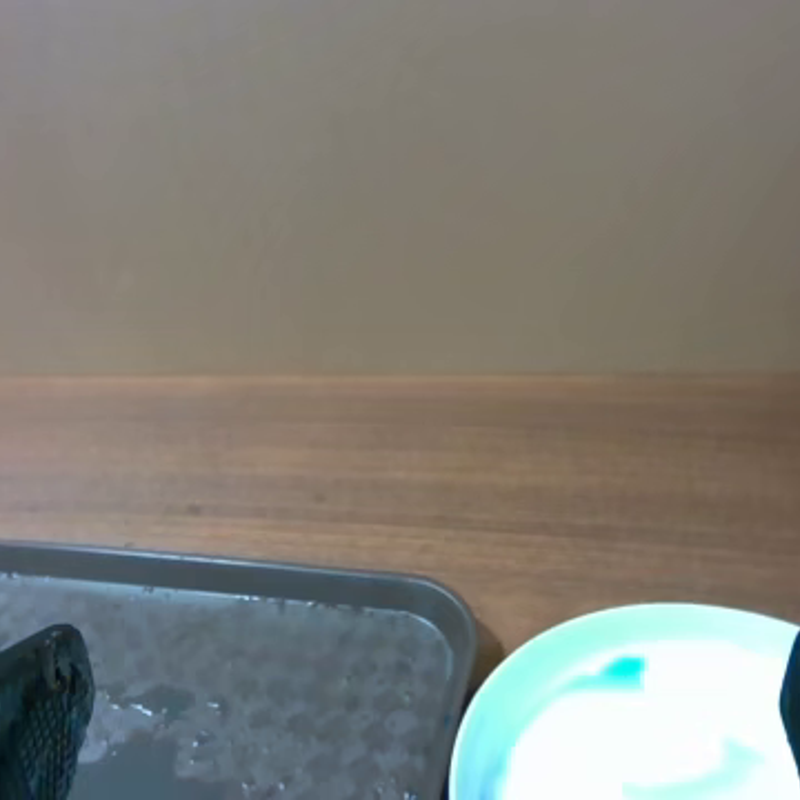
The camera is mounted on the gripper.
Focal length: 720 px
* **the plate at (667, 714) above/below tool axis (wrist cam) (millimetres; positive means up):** -171
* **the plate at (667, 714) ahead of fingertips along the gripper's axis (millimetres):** 144
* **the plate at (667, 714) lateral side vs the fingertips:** right
